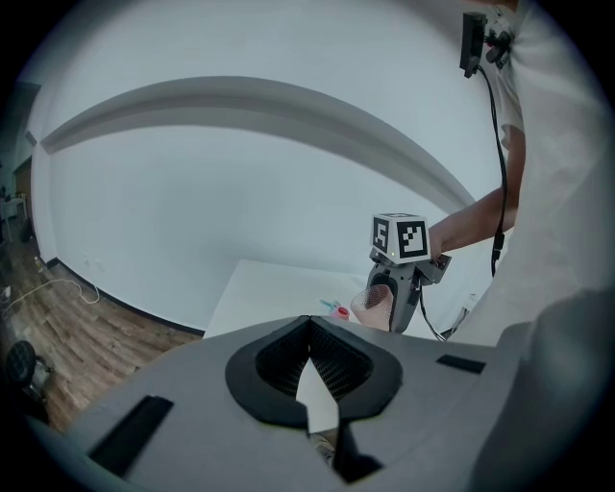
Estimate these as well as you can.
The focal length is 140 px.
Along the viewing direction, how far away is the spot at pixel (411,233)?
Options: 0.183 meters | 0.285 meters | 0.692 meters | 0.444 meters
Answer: 0.183 meters
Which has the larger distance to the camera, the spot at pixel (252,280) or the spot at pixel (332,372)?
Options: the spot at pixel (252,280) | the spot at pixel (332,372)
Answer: the spot at pixel (252,280)
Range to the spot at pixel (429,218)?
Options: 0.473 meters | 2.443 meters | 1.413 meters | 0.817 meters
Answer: 0.817 meters
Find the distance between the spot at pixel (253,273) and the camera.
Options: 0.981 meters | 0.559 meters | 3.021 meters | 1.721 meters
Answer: 0.559 meters
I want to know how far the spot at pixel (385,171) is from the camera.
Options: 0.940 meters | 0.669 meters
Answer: 0.669 meters
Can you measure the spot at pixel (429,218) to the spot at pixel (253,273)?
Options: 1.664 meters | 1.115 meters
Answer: 1.115 meters
